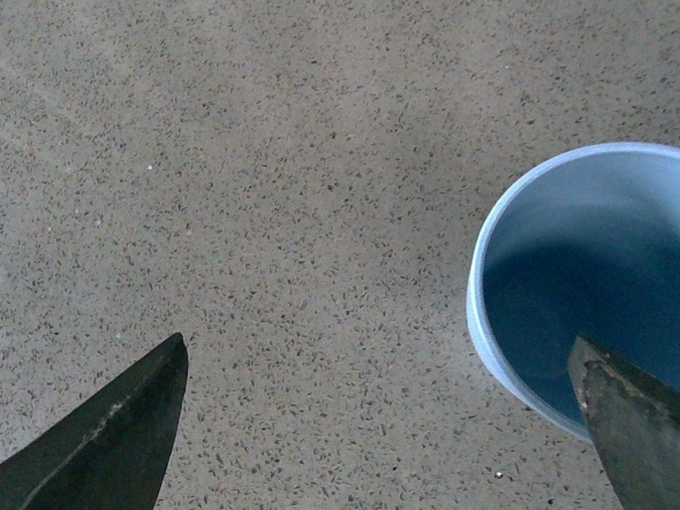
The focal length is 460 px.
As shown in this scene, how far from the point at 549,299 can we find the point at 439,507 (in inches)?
4.14

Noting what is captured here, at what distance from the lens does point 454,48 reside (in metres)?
0.26

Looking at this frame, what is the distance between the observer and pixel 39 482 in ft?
0.19

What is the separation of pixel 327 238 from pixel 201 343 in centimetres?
8.6

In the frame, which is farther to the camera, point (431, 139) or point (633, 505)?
point (431, 139)

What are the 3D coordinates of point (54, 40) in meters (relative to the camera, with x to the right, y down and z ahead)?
(-0.202, -0.152, 0.318)

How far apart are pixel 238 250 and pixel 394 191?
0.09 meters

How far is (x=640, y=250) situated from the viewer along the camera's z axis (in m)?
0.16

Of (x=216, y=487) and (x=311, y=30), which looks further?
(x=311, y=30)

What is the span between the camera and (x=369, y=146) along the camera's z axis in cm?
25.2

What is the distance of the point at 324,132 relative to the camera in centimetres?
25.9

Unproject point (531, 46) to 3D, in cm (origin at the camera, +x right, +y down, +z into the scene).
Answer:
(10.5, -11.4, 25.3)

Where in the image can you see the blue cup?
[583,282]

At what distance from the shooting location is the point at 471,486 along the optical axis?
0.20 m

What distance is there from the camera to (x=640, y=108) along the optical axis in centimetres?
23.3

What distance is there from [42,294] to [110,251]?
48mm

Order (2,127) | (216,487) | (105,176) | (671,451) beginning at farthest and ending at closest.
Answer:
(2,127)
(105,176)
(216,487)
(671,451)

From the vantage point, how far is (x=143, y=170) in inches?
10.77
